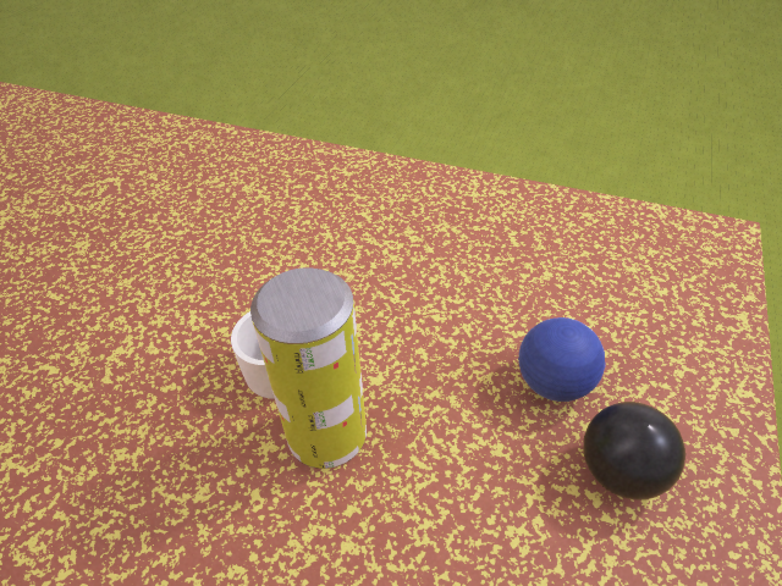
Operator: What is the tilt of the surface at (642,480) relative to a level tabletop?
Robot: Roughly 67 degrees.
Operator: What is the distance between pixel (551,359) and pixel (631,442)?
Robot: Roughly 7.0 centimeters.
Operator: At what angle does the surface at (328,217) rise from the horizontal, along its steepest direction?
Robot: Roughly 0 degrees.
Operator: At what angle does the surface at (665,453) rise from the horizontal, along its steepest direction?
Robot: Roughly 37 degrees.
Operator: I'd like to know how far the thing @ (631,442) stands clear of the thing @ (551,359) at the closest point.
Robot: Roughly 1.8 centimeters.
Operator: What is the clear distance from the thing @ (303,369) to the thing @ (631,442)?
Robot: Roughly 13.6 centimeters.
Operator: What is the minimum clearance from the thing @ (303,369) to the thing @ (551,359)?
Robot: Roughly 10.9 centimeters.
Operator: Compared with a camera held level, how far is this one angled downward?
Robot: Roughly 46 degrees.
